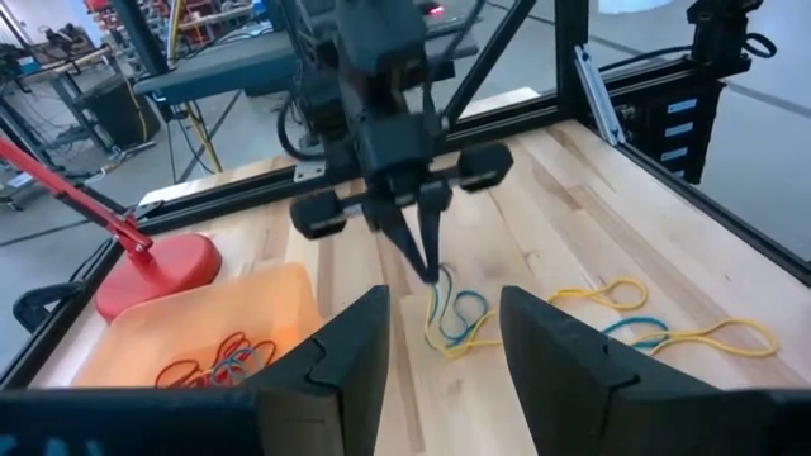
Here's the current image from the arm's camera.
Operator: Should you shift left or right to be lined up with the orange bin at x=172, y=331?
Robot: Going by the photo, left.
Operator: To line the tool tip up with the orange bin at x=172, y=331, do you move up or down in the image?
Robot: The gripper should go down.
Operator: So how far away from us is the orange bin at x=172, y=331 in this picture? No need to be exact.
Robot: 40 cm, roughly.
